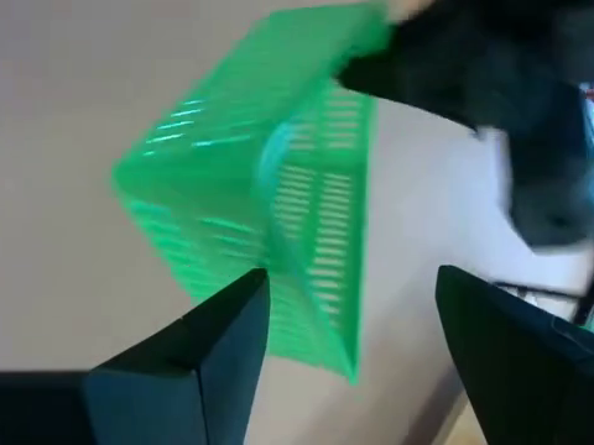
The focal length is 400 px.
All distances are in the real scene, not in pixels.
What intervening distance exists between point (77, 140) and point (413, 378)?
0.362 metres

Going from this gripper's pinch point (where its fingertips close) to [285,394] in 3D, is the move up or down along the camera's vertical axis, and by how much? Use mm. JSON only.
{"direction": "down", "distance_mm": 122}

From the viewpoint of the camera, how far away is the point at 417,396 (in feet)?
1.335

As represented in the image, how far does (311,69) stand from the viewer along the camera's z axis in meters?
0.140

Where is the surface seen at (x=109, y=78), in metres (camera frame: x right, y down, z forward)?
(-0.119, -0.092, 0.264)

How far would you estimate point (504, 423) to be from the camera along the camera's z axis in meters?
0.074

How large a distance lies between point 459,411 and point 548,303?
253 mm

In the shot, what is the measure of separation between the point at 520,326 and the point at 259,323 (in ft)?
0.174

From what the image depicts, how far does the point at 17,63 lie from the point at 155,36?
82 mm

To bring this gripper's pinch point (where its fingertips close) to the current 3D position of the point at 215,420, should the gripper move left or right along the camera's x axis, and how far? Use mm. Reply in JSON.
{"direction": "left", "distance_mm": 32}

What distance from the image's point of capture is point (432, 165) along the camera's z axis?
1.368 ft

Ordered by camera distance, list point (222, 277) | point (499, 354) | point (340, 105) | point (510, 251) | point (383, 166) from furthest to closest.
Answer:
point (510, 251) → point (383, 166) → point (340, 105) → point (222, 277) → point (499, 354)

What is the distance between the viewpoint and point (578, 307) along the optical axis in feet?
1.904

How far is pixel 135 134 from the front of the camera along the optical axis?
0.891 ft

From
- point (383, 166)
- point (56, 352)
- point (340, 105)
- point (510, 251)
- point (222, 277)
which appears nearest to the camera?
point (222, 277)

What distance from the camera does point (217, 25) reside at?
0.982ft

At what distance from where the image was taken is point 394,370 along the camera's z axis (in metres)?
0.389

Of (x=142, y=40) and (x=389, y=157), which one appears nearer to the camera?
(x=142, y=40)

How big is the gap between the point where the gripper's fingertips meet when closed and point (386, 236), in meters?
0.284

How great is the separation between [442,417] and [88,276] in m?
0.379

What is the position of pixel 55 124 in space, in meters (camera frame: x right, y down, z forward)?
(-0.143, -0.059, 0.249)

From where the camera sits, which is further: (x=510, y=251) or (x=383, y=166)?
(x=510, y=251)

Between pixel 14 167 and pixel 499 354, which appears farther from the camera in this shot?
pixel 14 167

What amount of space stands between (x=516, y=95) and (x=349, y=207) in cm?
9.5

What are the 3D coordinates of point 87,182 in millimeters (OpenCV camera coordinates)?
(-129, -25, 258)

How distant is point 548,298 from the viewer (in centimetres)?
54.1

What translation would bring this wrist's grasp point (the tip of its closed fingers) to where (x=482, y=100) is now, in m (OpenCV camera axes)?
(0.052, -0.065, 0.040)
